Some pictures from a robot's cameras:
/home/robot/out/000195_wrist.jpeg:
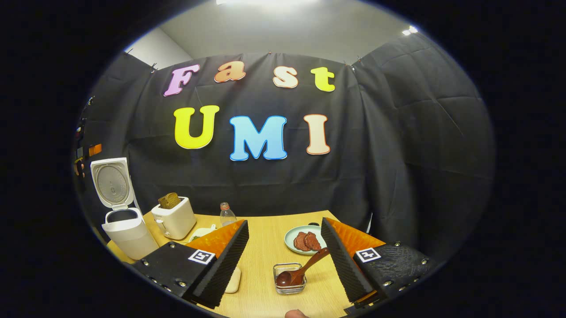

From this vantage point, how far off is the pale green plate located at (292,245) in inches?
18 inches
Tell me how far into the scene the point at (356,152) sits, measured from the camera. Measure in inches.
35 inches
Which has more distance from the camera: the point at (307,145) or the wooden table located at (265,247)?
The point at (307,145)
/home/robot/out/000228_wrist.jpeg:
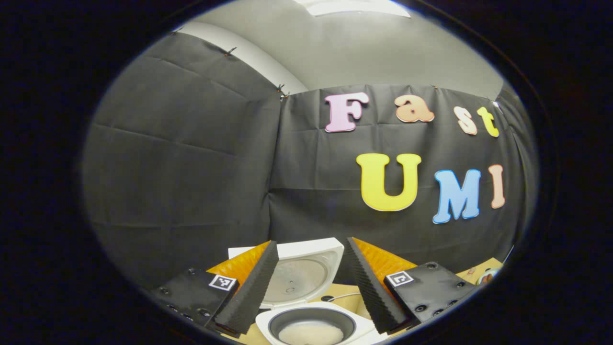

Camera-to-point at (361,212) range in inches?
29 inches
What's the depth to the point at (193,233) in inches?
21 inches
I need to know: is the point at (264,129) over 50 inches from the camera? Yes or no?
No
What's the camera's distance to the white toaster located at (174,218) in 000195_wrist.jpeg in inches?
15 inches
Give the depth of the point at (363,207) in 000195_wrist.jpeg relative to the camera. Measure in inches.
32 inches
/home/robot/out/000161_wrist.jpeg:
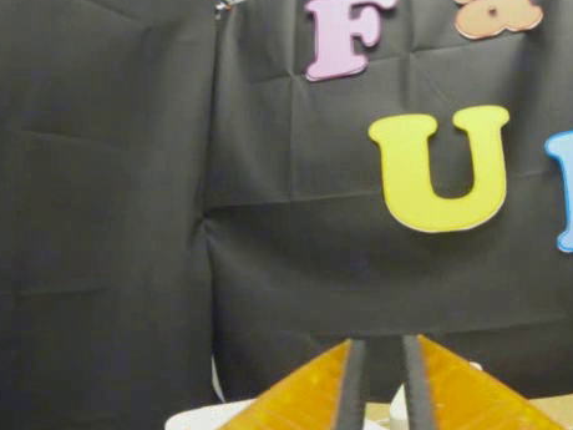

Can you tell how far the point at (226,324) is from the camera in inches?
47 inches
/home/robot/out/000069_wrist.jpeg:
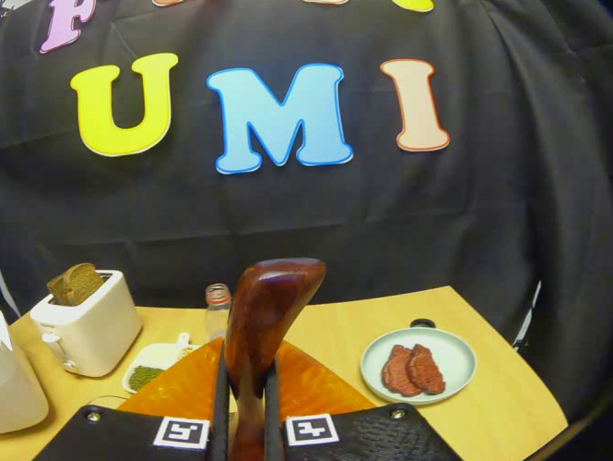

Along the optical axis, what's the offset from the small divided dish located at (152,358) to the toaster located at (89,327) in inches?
-3 inches
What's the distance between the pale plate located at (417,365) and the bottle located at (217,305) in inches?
13 inches
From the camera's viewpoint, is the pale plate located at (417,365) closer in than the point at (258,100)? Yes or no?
Yes
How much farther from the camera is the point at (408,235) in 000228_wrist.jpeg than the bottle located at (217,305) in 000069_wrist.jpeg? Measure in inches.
9 inches
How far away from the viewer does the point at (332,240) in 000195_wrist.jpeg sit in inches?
4 inches
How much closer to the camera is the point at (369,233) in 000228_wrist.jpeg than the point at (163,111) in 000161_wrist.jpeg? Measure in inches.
19 inches
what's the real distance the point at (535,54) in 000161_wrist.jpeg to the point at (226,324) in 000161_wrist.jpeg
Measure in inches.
48 inches
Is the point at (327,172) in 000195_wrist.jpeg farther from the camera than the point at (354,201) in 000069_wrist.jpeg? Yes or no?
Yes
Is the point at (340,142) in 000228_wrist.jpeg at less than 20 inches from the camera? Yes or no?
No
